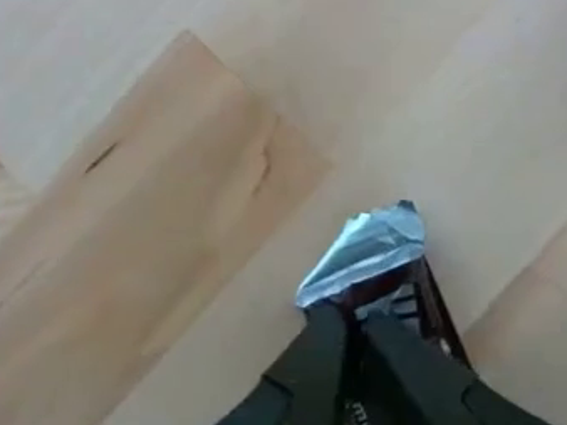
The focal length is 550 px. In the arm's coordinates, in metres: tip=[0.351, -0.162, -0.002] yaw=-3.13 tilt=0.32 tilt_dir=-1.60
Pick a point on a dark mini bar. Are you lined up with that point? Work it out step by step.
Dark mini bar: pixel (388, 267)
Spot straight below the gripper: (352, 328)
Offset right in the image ≈ 0.006 m
Offset up in the image ≈ 0.013 m
Image right, in the arm's axes = (cos(yaw), sin(yaw)) = (cos(-3.13), sin(-3.13)) = (-1.000, -0.012)
Image up, in the arm's axes = (-sin(yaw), cos(yaw)) = (0.012, -1.000)
Move = offset right × image right + offset up × image up = 0.006 × (-1.000, -0.012) + 0.013 × (0.012, -1.000) = (-0.006, -0.013) m
Target = tip + move = (0.351, -0.162) + (-0.006, -0.013) = (0.345, -0.175) m
Length of the move = √((-0.006)² + (-0.013)²) = 0.014 m
Lined up (within 0.02 m)? 0.014 < 0.02, so yes
